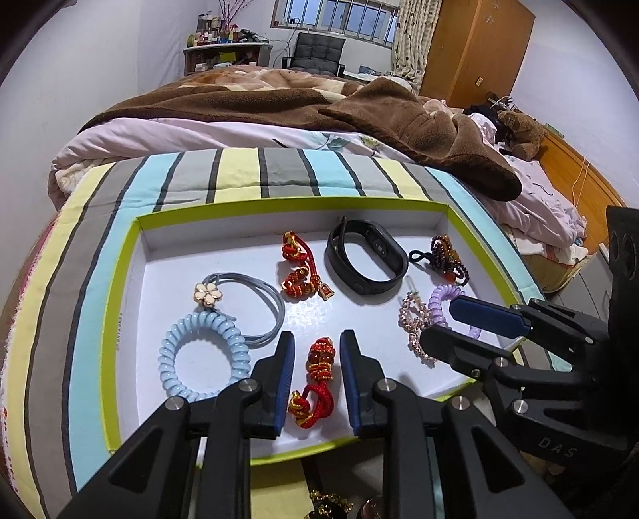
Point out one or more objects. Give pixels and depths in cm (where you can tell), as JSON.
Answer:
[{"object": "flower bead", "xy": [208, 295], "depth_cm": 13.0}, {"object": "striped cloth", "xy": [68, 288]}, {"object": "pale blue coiled hair tie", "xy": [200, 357]}, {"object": "red-and-gold knotted cord charm", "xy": [318, 371]}, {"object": "shallow tray", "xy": [120, 319], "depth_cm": 10.4}, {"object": "smooth black wristband", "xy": [366, 256], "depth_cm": 19.1}]

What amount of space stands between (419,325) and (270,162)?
0.723ft

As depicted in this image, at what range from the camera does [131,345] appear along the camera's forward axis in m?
0.11

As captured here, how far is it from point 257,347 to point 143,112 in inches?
22.84

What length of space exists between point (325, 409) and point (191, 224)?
5.71 inches

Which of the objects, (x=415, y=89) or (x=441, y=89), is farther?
(x=415, y=89)

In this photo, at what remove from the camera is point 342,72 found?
5.254 ft

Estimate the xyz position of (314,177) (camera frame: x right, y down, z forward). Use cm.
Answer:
(-0.1, -10.2, 24.4)

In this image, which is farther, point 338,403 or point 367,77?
point 367,77

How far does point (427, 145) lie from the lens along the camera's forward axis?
18.64 inches

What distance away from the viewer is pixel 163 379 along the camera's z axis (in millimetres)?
103

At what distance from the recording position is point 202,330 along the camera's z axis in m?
0.13

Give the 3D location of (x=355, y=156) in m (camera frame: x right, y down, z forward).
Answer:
(0.055, -0.163, 0.307)

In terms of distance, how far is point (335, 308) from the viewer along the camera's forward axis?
15.7cm

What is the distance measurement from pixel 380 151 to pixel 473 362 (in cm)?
46.9

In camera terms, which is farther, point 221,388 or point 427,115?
point 427,115

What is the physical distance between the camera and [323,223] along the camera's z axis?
19.1cm

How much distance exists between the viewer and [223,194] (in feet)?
0.69
